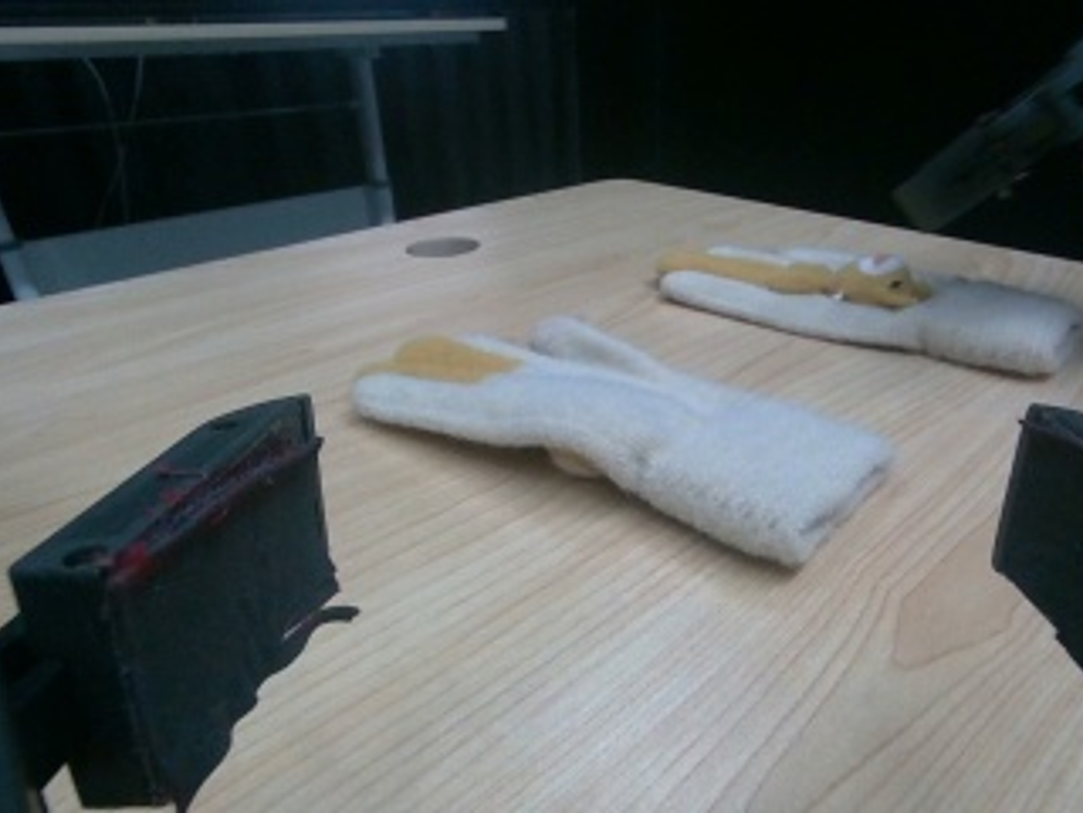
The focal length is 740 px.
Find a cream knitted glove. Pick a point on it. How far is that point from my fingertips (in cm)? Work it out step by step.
Where the fingertips would meet: pixel (655, 455), depth ≈ 11.4 cm
Cream knitted glove: pixel (989, 326), depth ≈ 30.9 cm
Forward = object depth - fingertip depth = 30.9 - 11.4 = 19.5 cm
Right of the fingertips ≈ 15.8 cm
Down from the fingertips ≈ -4.1 cm
Straight-line distance = sqrt(forward^2 + right^2 + down^2) = sqrt(19.5^2 + 15.8^2 + (-4.1)^2) = 25.4 cm
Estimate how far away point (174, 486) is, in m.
0.07
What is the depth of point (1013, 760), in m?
0.15
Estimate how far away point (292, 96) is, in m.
1.69
